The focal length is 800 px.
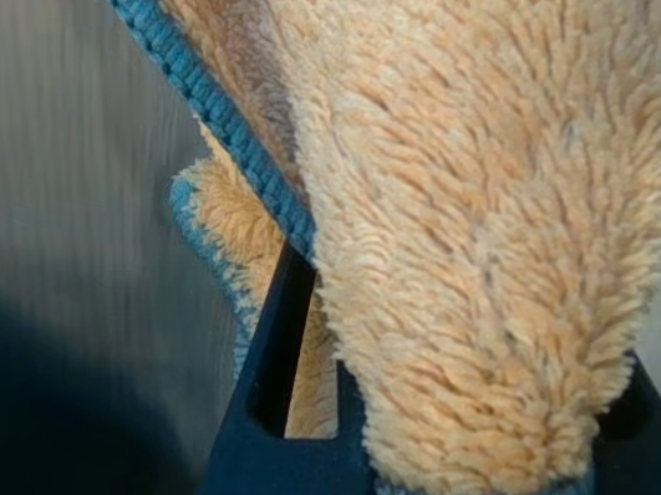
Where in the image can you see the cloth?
[476,141]

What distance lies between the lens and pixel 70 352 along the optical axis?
54.2 centimetres

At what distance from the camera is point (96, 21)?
37.3 cm

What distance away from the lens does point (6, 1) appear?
1.221 feet

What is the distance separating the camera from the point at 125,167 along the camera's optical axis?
1.409 ft

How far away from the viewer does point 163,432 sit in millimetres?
589

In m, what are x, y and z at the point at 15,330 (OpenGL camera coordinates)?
(-0.208, -0.054, -0.533)

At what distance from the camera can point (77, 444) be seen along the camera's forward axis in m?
0.498

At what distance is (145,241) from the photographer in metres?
0.464

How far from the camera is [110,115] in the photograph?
40.7 cm
